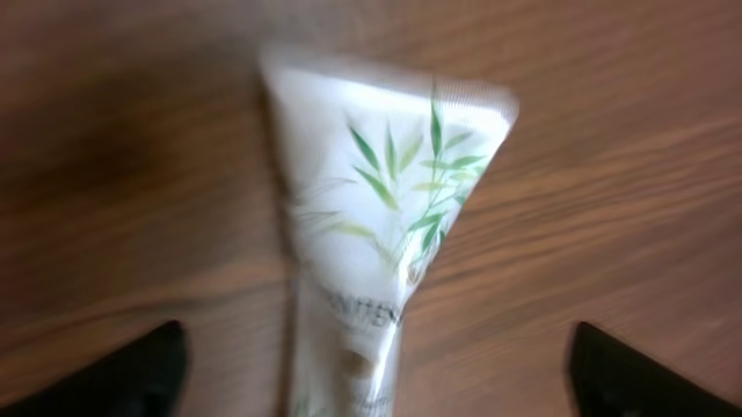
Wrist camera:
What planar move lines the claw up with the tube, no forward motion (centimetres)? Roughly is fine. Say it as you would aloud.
Right one centimetre, up three centimetres

